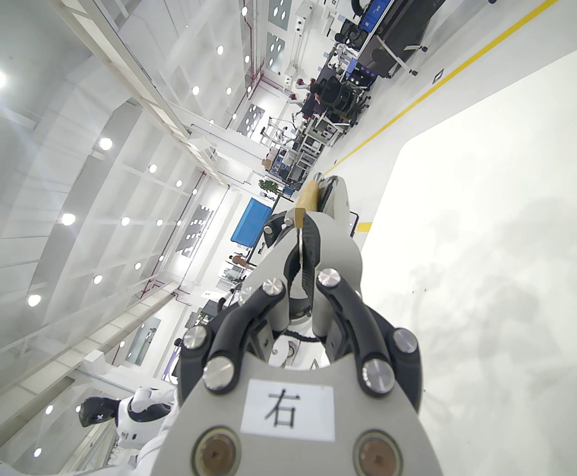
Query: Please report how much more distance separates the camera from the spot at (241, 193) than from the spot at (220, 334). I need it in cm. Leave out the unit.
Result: 636
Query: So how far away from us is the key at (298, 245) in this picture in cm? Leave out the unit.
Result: 11
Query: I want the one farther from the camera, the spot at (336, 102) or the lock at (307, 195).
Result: spot at (336, 102)
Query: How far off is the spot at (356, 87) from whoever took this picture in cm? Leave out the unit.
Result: 395
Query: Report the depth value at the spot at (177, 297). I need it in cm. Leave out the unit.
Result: 579
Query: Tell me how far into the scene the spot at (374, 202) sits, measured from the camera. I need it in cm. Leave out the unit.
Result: 207
